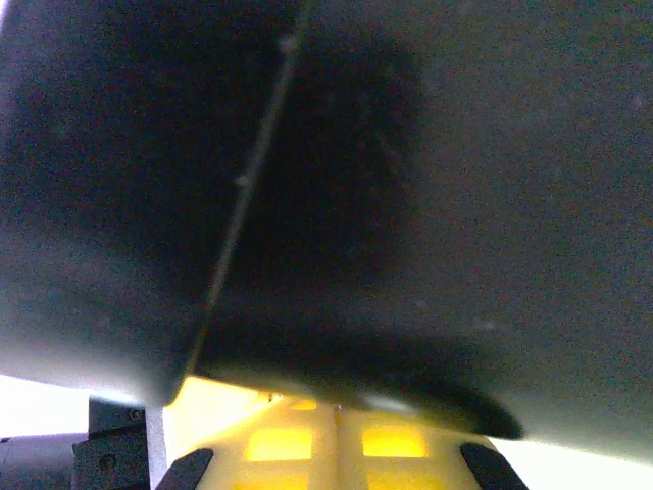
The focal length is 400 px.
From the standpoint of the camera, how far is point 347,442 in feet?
0.210

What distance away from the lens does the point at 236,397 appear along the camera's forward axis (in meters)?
0.113

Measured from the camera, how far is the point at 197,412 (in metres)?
0.113

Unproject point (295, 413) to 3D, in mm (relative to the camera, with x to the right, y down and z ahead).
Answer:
(-6, 32, 74)

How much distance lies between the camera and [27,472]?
0.187m

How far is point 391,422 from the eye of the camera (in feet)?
0.234

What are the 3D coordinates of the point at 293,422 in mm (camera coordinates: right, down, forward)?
(-7, 32, 72)

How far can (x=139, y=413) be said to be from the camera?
0.156 m

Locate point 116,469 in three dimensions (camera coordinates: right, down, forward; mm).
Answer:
(-79, 83, 146)

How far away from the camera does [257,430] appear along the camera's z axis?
0.070 metres

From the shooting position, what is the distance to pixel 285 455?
0.072 meters

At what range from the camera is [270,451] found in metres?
0.072

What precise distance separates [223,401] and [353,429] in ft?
0.191
